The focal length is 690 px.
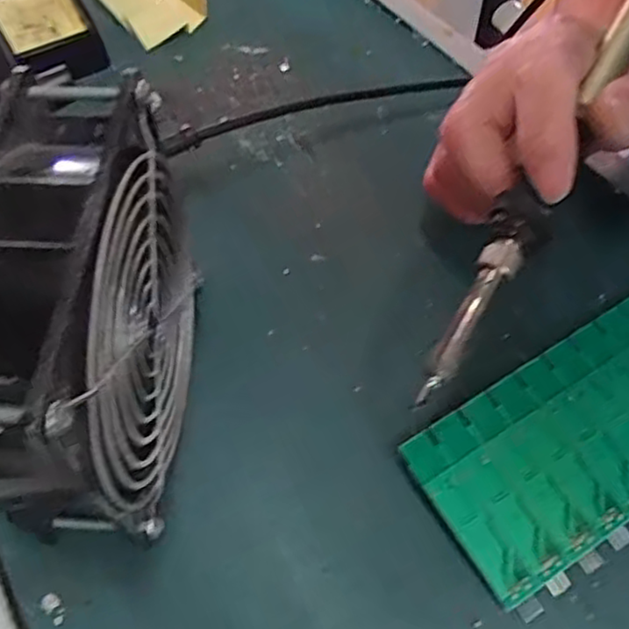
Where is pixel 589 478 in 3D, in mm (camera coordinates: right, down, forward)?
(98, 58, 254)

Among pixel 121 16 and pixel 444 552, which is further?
pixel 121 16

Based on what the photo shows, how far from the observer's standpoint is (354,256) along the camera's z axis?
31.5cm

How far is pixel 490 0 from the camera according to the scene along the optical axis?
2.407 feet

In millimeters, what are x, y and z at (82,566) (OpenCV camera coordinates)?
(-83, 88, 244)

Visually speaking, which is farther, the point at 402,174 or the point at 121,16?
the point at 121,16

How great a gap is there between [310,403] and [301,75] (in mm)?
196

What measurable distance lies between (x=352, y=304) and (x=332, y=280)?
1.5cm

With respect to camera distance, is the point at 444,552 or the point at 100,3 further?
the point at 100,3

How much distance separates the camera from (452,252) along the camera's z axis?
0.317 meters

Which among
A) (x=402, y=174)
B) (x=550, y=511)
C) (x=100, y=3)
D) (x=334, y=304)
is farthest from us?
(x=100, y=3)

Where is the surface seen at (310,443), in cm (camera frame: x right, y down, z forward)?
(-0.2, 4.9, 26.9)

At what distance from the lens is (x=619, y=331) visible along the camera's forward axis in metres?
0.278

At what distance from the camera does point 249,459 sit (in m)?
0.265

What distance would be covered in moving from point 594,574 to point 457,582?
1.83 inches

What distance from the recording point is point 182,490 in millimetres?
257

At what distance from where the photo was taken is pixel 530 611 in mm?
238

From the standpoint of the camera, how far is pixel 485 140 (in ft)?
0.816

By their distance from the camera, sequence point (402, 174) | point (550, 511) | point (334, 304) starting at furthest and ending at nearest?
point (402, 174)
point (334, 304)
point (550, 511)

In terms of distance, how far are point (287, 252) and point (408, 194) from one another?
0.220 feet

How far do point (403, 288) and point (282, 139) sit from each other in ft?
0.344

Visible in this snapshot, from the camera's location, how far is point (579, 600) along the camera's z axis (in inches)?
9.44

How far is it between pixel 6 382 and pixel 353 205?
19.9 centimetres
